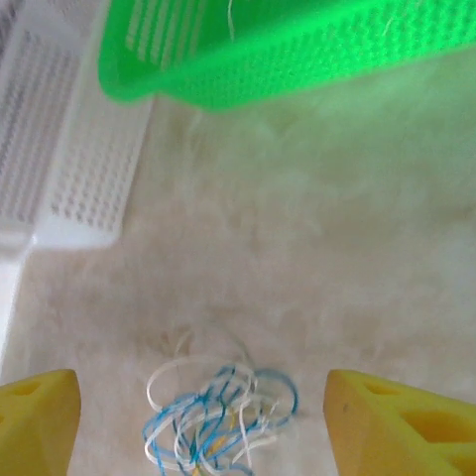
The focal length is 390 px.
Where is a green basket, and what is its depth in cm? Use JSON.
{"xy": [177, 49], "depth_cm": 36.0}
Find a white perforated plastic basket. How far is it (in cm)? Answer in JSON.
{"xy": [54, 164], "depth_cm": 31.9}
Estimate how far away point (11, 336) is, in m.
0.535
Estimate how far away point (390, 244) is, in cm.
22.5
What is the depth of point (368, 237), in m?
0.234
